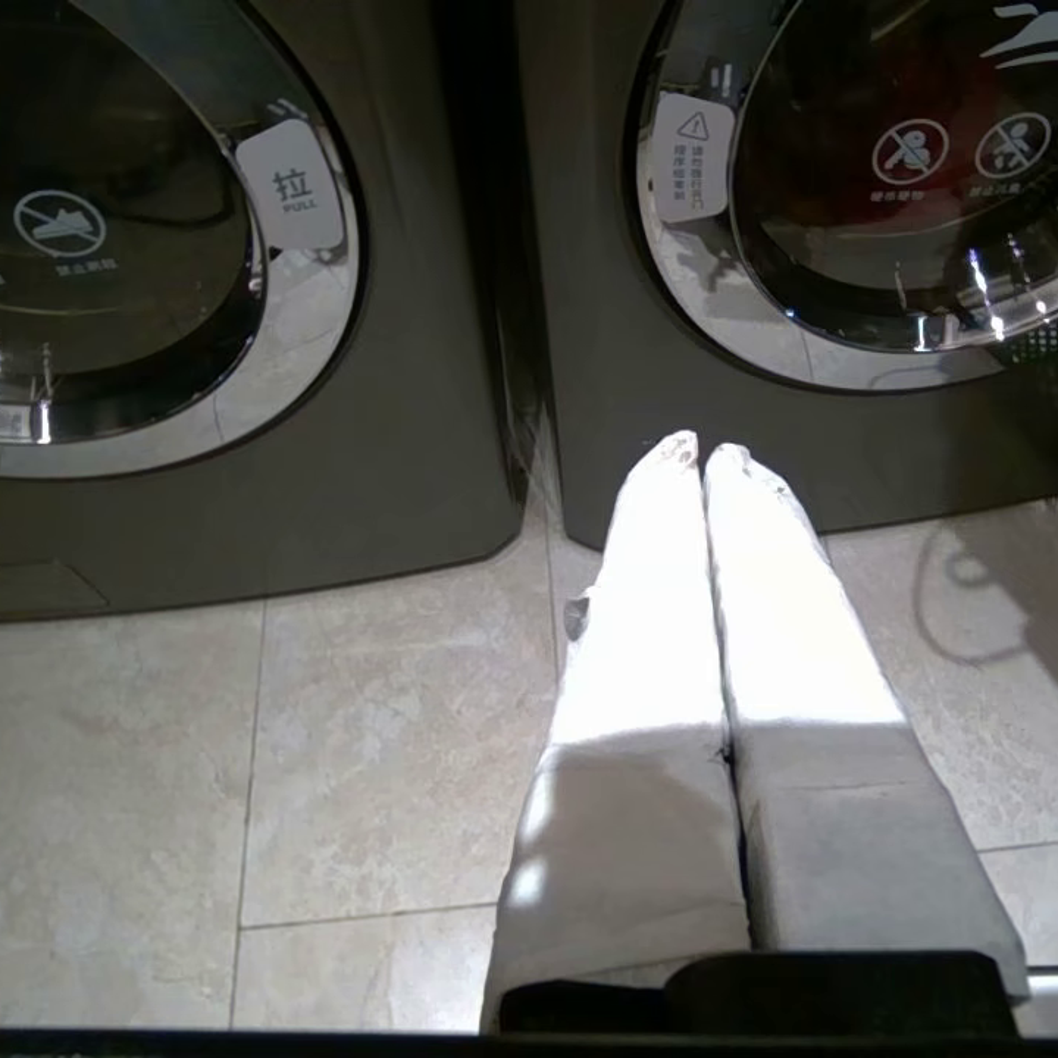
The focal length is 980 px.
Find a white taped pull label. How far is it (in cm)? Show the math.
Location: (276, 156)
Endpoints: (253, 203), (330, 176)
Size in pixels = sqrt((330 - 253)**2 + (203 - 176)**2) = 82 px
Physical size ~ 5.4 cm
Distance = focal length * physical size / size in pixels = 980 * 5.4 / 82 = 64.5 cm
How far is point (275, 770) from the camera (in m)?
1.03
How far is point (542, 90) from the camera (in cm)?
62.3
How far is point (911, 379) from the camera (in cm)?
87.5
